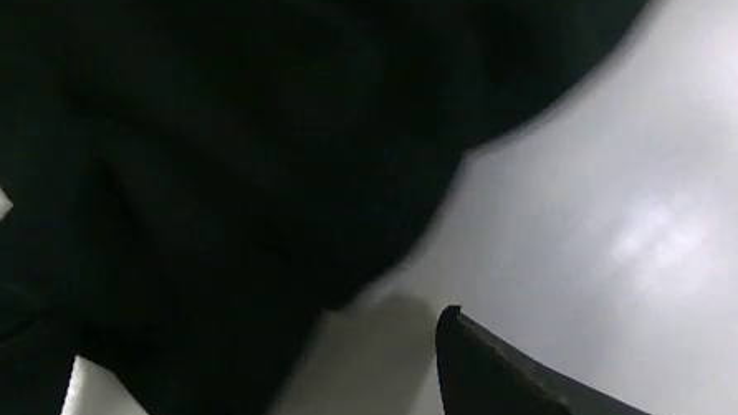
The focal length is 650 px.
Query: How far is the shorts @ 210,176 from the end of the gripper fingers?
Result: Something like 3.4 cm.
